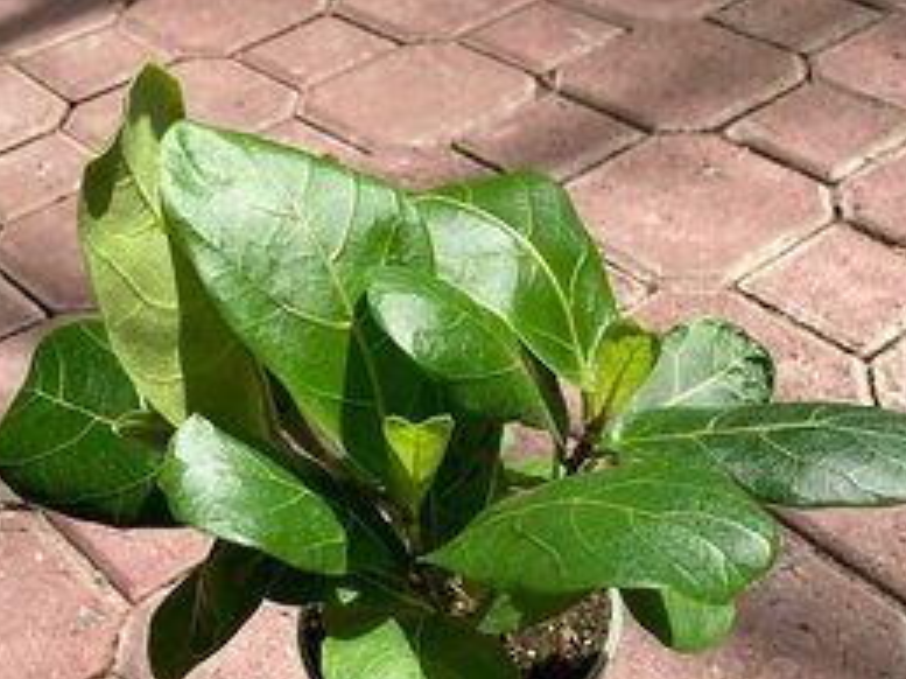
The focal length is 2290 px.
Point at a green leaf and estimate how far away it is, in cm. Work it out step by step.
Position in the image: (159, 278)
Opposite edges: (138, 75), (201, 411)
Apparent span = sqrt((201 - 138)^2 + (411 - 75)^2) = 342 px
Physical span: about 11.6 cm
Distance = focal length * physical span / apparent span = 2290 * 11.6 / 342 = 77.7 cm
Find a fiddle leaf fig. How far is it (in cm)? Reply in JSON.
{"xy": [411, 425], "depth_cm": 76.5}
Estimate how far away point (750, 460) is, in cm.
76.0
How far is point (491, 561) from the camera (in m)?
0.72
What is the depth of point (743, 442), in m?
0.77
